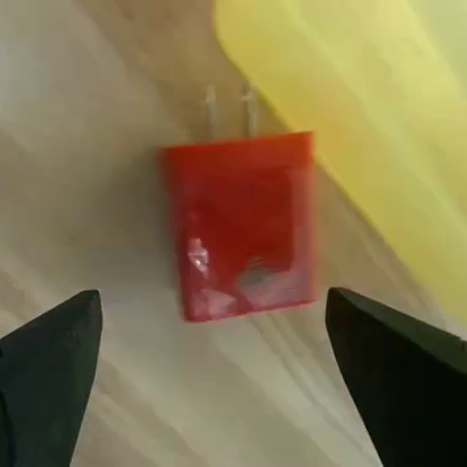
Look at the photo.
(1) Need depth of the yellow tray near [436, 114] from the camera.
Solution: ~16.4 cm.
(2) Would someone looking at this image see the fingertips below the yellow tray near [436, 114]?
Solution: Yes.
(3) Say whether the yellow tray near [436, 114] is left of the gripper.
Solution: No.
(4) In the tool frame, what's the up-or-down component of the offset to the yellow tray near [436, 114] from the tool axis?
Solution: Up: 4.1 cm.
